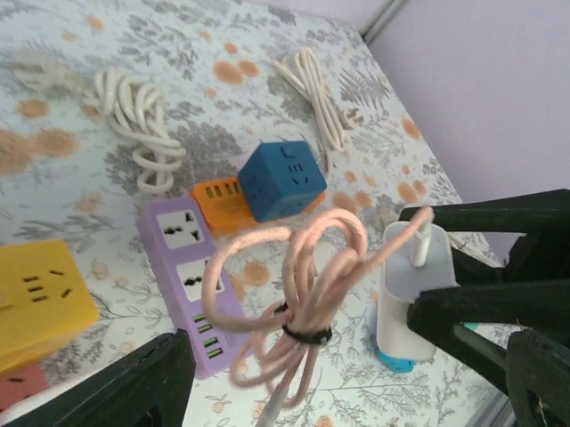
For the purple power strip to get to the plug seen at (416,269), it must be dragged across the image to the right.
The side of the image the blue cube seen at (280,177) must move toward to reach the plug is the right.
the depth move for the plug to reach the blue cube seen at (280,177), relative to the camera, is farther
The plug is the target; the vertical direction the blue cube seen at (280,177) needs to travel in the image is down.
